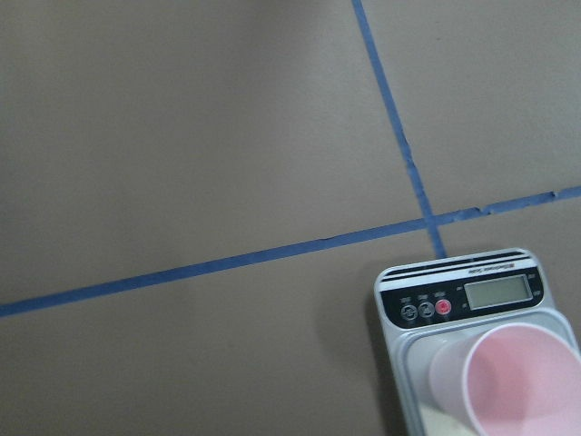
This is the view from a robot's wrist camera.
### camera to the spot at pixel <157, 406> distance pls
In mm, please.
about 350 mm

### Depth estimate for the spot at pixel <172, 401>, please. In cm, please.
about 35.2 cm

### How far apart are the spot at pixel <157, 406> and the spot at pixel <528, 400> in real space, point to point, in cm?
about 29.3 cm

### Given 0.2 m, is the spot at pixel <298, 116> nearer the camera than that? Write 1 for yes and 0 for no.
0

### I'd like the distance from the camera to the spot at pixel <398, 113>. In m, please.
about 0.428 m

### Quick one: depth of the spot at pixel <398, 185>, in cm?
about 40.8 cm

